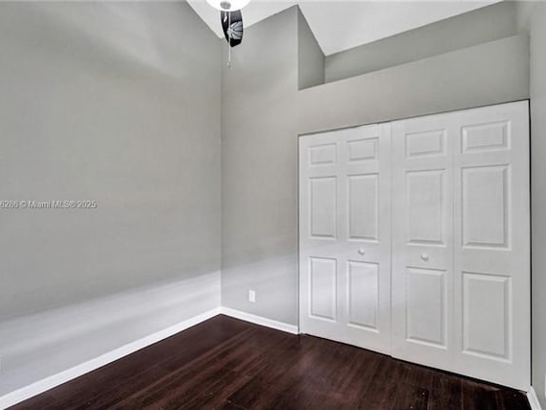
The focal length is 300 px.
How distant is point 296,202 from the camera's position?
9.89 feet

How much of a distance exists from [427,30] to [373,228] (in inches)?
82.5

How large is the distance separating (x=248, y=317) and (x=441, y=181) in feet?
7.93

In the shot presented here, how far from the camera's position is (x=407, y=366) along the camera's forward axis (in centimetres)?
234

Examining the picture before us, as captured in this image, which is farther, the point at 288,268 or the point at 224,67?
the point at 224,67

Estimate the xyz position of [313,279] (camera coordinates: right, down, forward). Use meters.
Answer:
(0.40, 0.74, 2.91)

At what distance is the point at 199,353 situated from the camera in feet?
8.72

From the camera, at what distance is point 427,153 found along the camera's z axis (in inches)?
90.9

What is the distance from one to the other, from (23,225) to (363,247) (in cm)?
258

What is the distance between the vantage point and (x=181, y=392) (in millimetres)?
2115

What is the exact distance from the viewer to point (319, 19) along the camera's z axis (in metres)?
3.14

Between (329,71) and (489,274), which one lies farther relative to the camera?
(329,71)

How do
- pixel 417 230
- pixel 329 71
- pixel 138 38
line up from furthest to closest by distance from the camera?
pixel 329 71
pixel 138 38
pixel 417 230

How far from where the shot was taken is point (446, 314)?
7.31 ft

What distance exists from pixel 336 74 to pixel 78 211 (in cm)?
296

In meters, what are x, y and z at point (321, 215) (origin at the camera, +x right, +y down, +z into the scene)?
(0.48, 0.10, 2.85)

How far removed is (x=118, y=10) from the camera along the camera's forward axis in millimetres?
2649

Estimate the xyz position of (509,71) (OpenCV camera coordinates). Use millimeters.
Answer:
(1665, -941, 2041)

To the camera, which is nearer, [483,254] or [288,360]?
[483,254]

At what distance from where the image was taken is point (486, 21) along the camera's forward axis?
2.63 metres

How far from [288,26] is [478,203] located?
2502mm

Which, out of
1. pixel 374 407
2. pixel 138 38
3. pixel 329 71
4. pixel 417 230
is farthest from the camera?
pixel 329 71

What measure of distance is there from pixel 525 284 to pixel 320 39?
3.00m
